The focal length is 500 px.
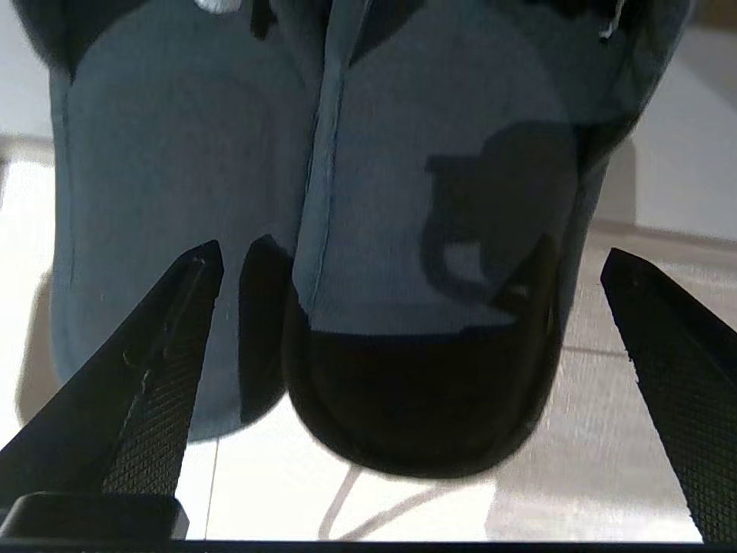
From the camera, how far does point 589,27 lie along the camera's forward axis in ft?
0.467

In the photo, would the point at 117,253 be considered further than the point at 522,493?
No

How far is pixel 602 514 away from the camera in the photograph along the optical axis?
228 mm

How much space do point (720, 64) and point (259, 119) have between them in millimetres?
137

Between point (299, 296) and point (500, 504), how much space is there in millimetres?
166

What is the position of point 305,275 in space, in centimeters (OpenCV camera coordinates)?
(-1.6, 0.0, 12.4)

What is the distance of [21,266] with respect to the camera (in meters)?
0.227

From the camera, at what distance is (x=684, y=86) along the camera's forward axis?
5.67 inches

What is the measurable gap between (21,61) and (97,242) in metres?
0.062

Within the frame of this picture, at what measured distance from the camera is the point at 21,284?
0.227 meters

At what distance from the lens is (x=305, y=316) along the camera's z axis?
12.3 centimetres

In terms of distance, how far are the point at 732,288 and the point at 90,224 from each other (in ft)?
0.843

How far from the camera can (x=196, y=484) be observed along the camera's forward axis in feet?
0.759

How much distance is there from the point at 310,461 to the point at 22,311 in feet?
0.490

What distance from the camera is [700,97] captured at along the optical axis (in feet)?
0.473

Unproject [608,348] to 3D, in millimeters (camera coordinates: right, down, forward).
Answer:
(111, 33, 224)

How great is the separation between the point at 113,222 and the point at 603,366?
0.680ft

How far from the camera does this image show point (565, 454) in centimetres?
22.7

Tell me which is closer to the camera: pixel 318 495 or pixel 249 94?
pixel 249 94

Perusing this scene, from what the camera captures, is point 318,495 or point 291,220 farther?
point 318,495

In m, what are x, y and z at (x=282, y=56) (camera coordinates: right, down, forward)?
(-0.025, -0.064, 0.143)
